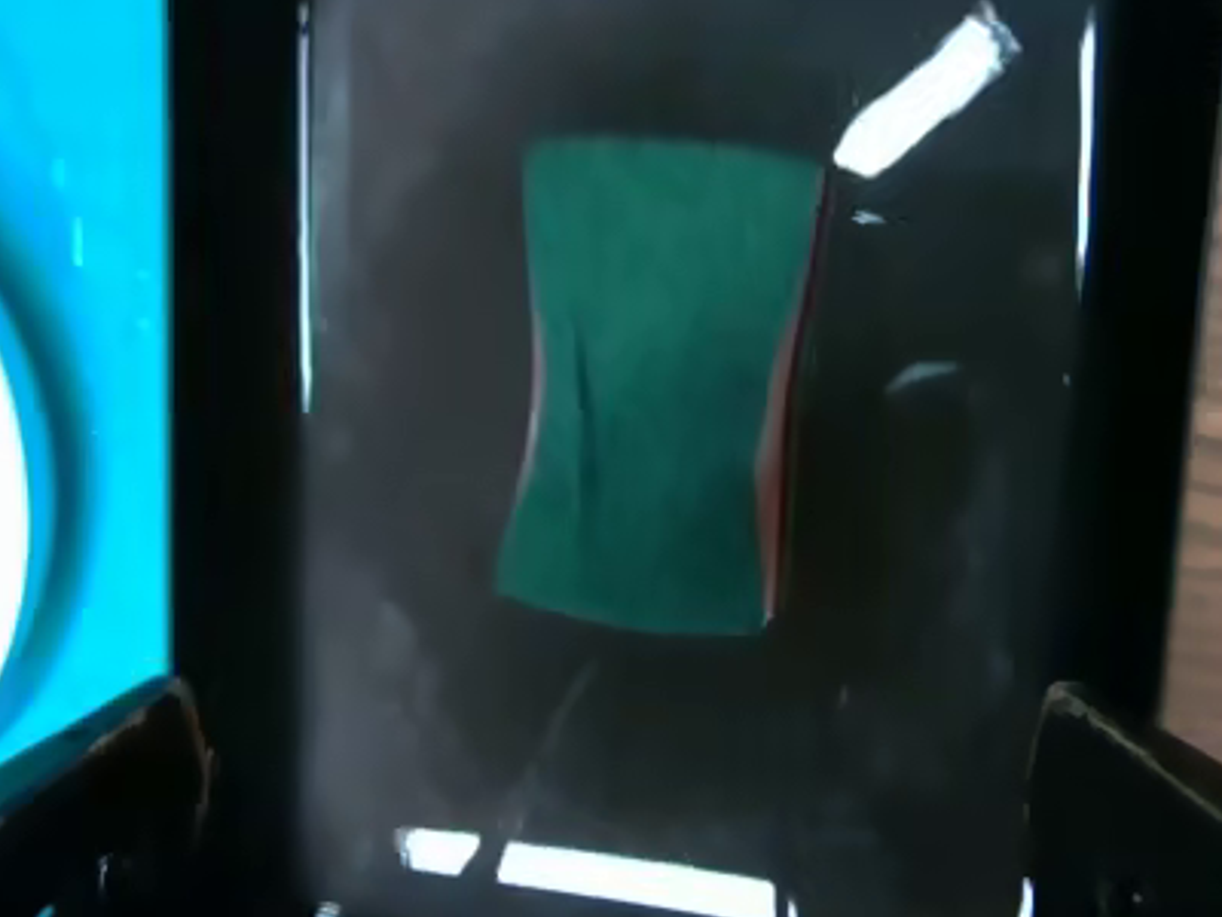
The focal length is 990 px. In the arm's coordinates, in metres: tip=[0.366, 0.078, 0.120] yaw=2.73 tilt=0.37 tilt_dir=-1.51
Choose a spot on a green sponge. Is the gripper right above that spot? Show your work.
Green sponge: at (655, 392)
Going straight down, the gripper lands at: (700, 506)
Offset right in the picture ≈ -0.009 m
Offset up in the picture ≈ 0.021 m
Picture right, in the arm's axes = (cos(yaw), sin(yaw)) = (cos(2.73), sin(2.73)) = (-0.916, 0.400)
Picture up, in the arm's axes = (-sin(yaw), cos(yaw)) = (-0.400, -0.916)
Move = offset right × picture right + offset up × picture up = -0.009 × (-0.916, 0.400) + 0.021 × (-0.400, -0.916) = (0.000, -0.023) m
Target = tip + move = (0.366, 0.078) + (0.000, -0.023) = (0.366, 0.055) m
Length of the move = √(0.000² + (-0.023)²) = 0.023 m
Lined up (within 0.02 m)? 0.023 ≥ 0.02, so no
